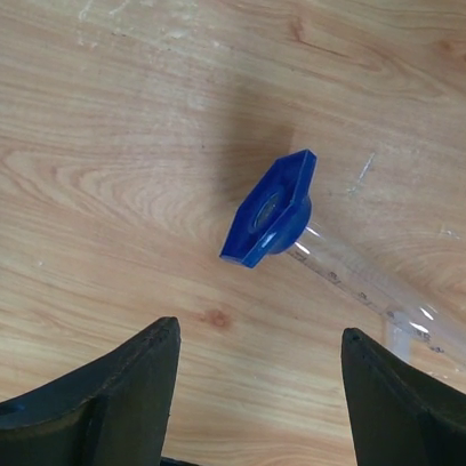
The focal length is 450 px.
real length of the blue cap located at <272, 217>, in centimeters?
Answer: 4.9 centimeters
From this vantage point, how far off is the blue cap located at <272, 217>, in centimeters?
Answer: 17.2 centimeters
